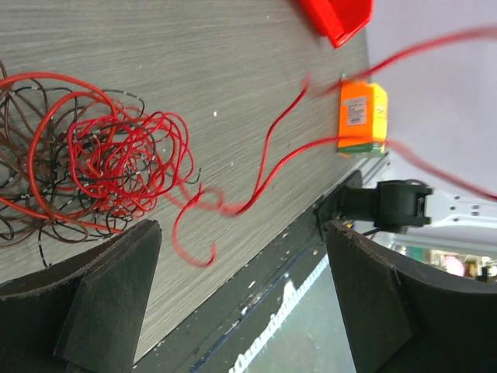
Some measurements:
Judging by the image, how wide do you think the orange box at (x=363, y=100) is?
Answer:
about 3.5 inches
How far does the orange box at (x=363, y=100) extend at its longest?
Answer:
about 5.1 inches
Tell me how far into the scene the red bin sits, measured from the camera.
Answer:
about 18.4 inches
